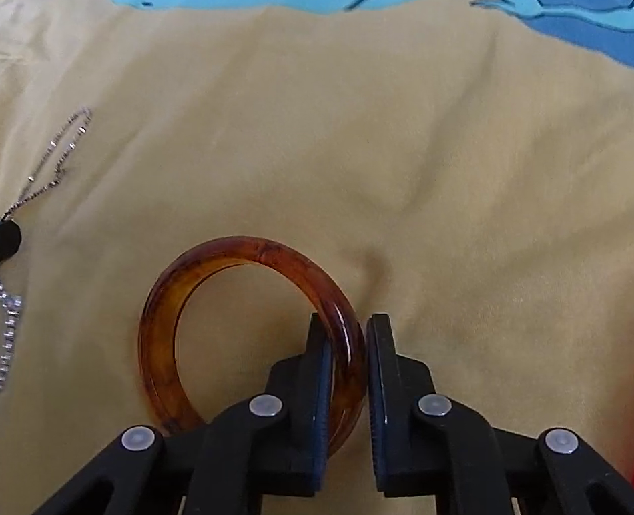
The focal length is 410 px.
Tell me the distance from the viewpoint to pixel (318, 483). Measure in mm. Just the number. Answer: 67
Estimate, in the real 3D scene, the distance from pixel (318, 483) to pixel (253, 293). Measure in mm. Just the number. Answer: 85
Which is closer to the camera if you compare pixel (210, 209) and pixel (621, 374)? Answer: pixel (621, 374)
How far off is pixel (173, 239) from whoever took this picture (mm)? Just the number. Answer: 157
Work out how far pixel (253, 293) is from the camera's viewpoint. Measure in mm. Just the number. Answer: 144
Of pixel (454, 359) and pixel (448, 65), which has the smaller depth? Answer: pixel (454, 359)
